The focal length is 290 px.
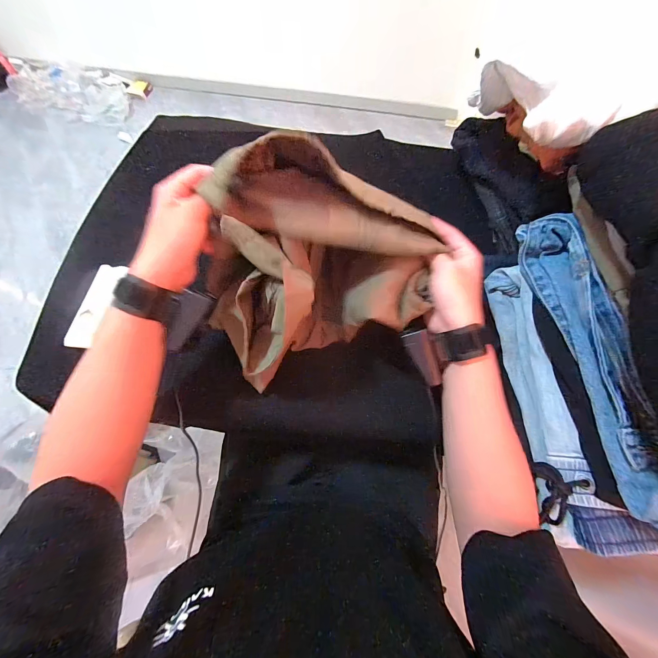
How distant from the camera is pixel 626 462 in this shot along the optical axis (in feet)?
0.885

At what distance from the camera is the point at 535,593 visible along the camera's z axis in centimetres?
24.9

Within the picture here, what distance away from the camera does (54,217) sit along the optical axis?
1548 millimetres

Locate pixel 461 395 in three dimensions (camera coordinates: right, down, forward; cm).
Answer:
(15.1, 7.5, 32.6)

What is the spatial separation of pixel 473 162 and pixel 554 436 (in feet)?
1.532

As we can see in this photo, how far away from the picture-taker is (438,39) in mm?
1574

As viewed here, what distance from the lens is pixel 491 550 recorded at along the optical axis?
0.288m

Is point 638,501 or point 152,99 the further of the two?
point 152,99

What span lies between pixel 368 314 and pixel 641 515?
0.308m

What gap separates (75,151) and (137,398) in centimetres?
218.3

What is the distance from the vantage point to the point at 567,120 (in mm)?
296

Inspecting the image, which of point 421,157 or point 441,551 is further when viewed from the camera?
point 421,157

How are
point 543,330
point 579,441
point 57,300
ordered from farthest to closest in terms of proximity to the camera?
point 57,300, point 543,330, point 579,441

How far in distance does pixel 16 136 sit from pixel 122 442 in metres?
1.899

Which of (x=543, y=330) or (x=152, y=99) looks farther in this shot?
(x=152, y=99)

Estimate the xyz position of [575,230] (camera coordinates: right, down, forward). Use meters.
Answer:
(0.281, -0.112, 0.327)

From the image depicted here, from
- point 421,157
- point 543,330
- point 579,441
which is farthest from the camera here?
point 421,157

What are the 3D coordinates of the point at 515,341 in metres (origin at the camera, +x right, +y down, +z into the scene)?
(0.249, 0.017, 0.382)

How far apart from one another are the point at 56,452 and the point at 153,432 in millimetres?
630

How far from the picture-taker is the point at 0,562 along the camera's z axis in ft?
0.688

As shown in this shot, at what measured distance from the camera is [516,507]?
302 mm

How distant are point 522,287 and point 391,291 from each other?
0.190m

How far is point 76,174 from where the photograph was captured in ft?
5.413
